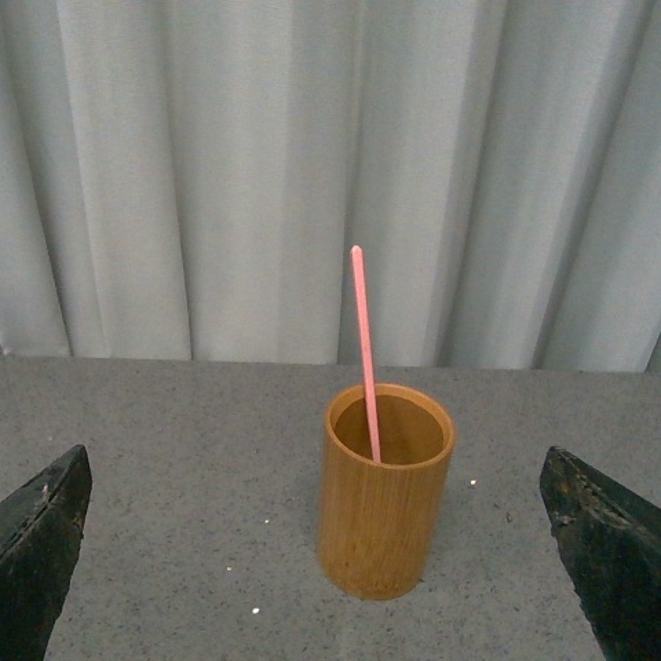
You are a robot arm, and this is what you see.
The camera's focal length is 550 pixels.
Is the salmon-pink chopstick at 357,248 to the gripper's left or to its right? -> Right
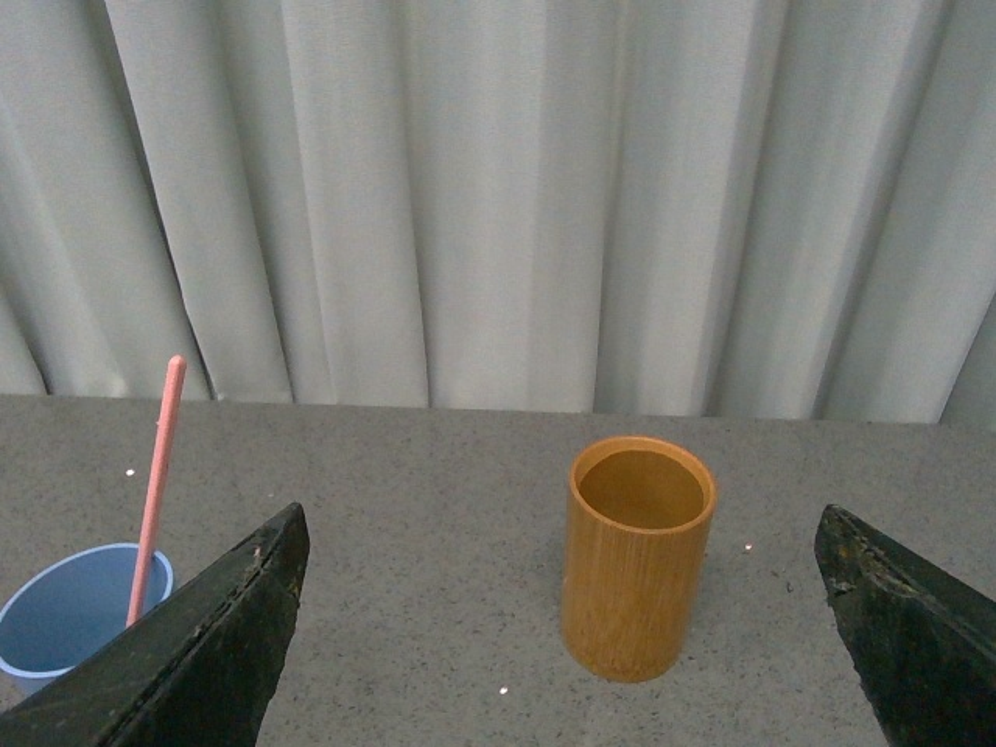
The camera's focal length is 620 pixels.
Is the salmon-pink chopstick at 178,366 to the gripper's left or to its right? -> Left
